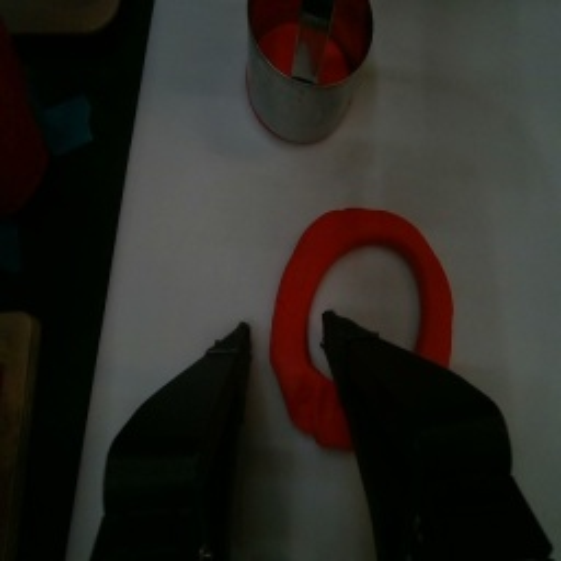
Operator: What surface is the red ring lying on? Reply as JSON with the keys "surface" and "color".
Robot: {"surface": "flat sheet or board", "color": "white"}
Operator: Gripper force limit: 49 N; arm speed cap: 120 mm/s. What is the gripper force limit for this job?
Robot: 49 N
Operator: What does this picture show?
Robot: Two dark gripper fingers reach toward a red ring of soft, dough-like material on a white surface, with a round metal cutter nearby.
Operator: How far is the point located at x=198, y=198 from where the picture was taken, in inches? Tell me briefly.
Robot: Around 6.1 inches.
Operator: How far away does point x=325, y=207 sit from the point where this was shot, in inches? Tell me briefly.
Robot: 6.2 inches.
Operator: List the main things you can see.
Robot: Red ring, metal cutter, dark gripper fingers, white surface
